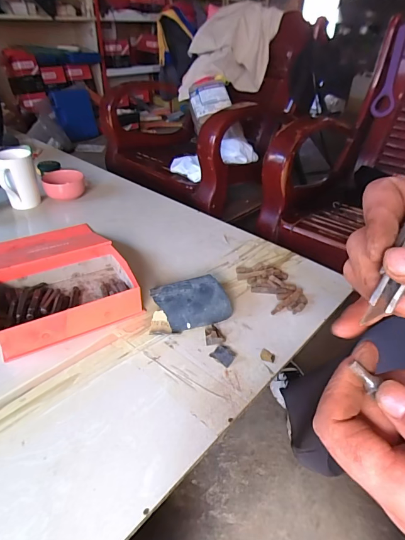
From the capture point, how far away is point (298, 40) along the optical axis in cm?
159.6

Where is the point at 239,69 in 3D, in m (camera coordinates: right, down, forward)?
(0.174, -0.946, 1.654)

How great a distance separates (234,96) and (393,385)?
1820 mm

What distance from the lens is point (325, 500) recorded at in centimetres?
76.0

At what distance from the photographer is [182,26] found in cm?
215.9

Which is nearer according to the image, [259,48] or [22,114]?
[259,48]

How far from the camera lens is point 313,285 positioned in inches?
25.68

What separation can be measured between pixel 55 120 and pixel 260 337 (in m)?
2.567

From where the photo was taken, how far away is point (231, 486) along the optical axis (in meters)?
0.779

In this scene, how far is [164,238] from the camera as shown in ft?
2.502

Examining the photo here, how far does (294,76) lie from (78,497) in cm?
179.1

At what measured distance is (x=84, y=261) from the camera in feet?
2.067

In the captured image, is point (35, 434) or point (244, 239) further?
point (244, 239)

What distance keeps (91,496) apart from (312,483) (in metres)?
0.620

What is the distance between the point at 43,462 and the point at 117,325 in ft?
0.691

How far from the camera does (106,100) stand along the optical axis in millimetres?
1542

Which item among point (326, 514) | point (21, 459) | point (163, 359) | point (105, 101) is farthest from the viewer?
point (105, 101)

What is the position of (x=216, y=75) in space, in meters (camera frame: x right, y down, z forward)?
(0.064, -0.886, 1.594)

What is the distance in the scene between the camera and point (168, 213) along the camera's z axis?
0.865m

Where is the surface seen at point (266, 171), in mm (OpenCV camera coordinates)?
(208, -320, 1138)

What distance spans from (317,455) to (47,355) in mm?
580

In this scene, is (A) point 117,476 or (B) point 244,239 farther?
(B) point 244,239

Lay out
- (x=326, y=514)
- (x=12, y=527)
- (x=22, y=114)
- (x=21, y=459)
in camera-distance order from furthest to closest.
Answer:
1. (x=22, y=114)
2. (x=326, y=514)
3. (x=21, y=459)
4. (x=12, y=527)
